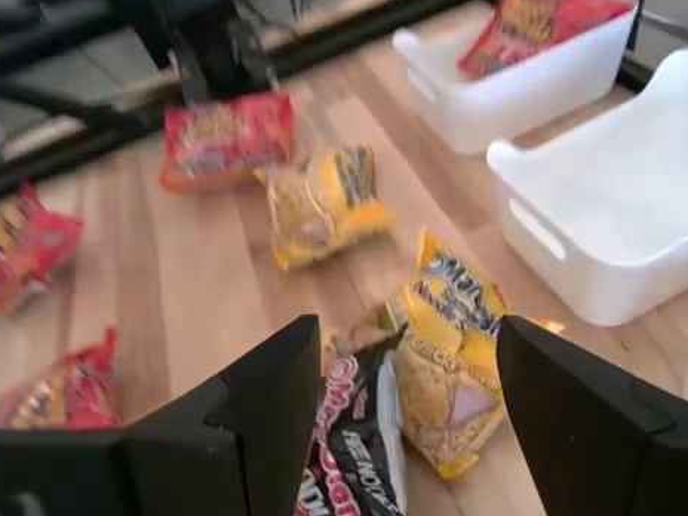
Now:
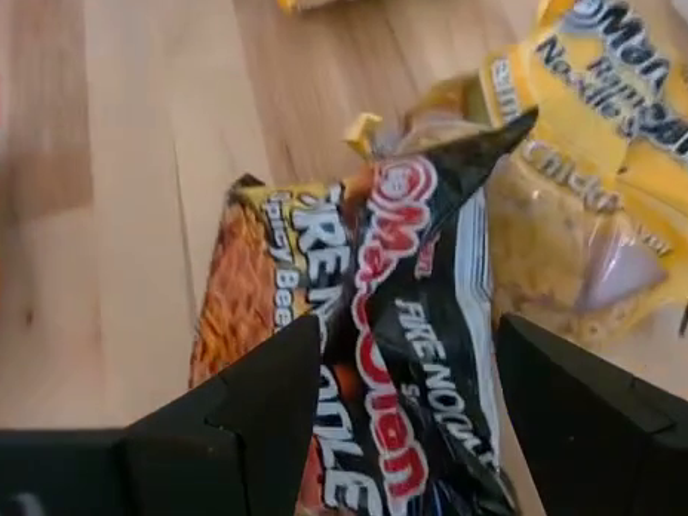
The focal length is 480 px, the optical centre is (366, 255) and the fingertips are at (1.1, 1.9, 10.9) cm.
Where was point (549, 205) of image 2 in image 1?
[426, 371]
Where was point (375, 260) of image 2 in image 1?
[329, 411]
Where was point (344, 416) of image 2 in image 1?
[318, 493]
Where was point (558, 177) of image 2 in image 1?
[428, 355]
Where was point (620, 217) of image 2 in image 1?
[462, 373]
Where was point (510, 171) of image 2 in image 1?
[405, 355]
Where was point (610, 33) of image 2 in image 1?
[449, 275]
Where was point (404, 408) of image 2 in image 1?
[345, 483]
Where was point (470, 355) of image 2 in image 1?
[385, 457]
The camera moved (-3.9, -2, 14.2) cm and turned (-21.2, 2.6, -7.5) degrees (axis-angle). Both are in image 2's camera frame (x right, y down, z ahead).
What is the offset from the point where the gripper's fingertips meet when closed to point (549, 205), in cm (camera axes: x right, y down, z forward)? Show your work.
Match in image 1: (426, 371)
Lens distortion: small
Without the rotation = (426, 371) rotated by (21.2, -2.6, 7.5) degrees = (399, 196)
Parallax in x = 399 − 549 = -150 px
Pixels from centre = 399 − 366 = 33 px
Depth = (focal length × move right − pixels from centre × move ahead) ÷ parallax = (480 × (-3.9) − 33 × 14.2) ÷ (-150) = (-1872 − 468.6) ÷ (-150) = -2340.6 ÷ (-150) = 15.6 cm
Right of the camera = (x − centre x) × depth ÷ focal length = (549 − 366) × 15.6 ÷ 480 = 5.9 cm
Down from the camera = (y − centre y) × depth ÷ focal length = (205 − 255) × 15.6 ÷ 480 = -1.6 cm
Offset = (right, down, depth) − fingertips = (5.9, -1.6, 15.6) − (1.1, 1.9, 10.9) = (4.8, -3.5, 4.7) cm
Between the fingers? no
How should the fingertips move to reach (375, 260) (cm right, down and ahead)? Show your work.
Match in image 1: (329, 411)
Lens distortion: small
Without the rotation = (329, 411) rotated by (21.2, -2.6, 7.5) degrees = (301, 222)
Parallax in x = 301 − 375 = -74 px
Pixels from centre = 301 − 366 = -65 px
Depth = (focal length × move right − pixels from centre × move ahead) ÷ parallax = (480 × (-3.9) − (-65) × 14.2) ÷ (-74) = (-1872 − (-923)) ÷ (-74) = -949 ÷ (-74) = 12.8 cm
Right of the camera = (x − centre x) × depth ÷ focal length = (375 − 366) × 12.8 ÷ 480 = 0.2 cm
Down from the camera = (y − centre y) × depth ÷ focal length = (260 − 255) × 12.8 ÷ 480 = 0.1 cm
Offset = (right, down, depth) − fingertips = (0.2, 0.1, 12.8) − (1.1, 1.9, 10.9) = (-0.9, -1.8, 1.9) cm
Between the fingers? no
